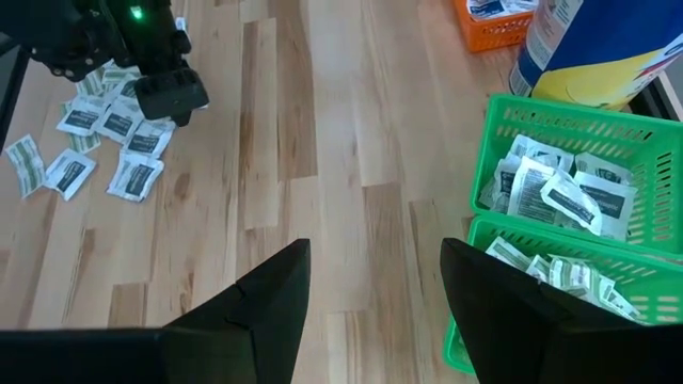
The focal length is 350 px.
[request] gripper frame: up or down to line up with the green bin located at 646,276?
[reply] Move down.
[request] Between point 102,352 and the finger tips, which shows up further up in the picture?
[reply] The finger tips are further up in the picture.
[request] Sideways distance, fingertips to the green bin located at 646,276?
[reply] Looks like 21.3cm to the right.
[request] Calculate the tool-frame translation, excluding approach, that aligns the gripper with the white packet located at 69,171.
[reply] Move 33.9cm to the left and 6.4cm down.
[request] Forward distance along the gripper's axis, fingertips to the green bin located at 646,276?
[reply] 12.3cm ahead.
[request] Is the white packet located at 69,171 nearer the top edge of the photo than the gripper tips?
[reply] Yes.
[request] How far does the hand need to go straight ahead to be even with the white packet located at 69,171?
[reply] 28.9cm along the approach axis.
